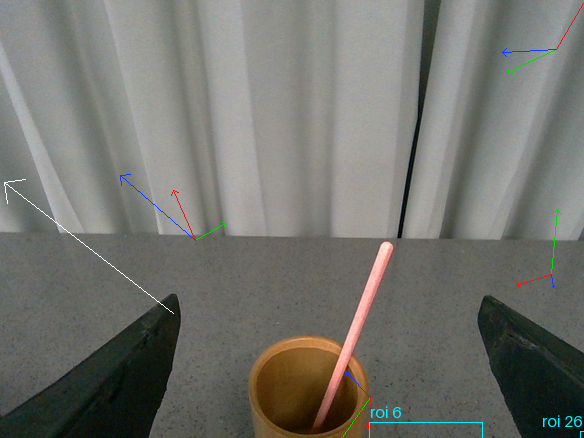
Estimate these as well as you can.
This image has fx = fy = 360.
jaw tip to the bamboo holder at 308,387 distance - 231 mm
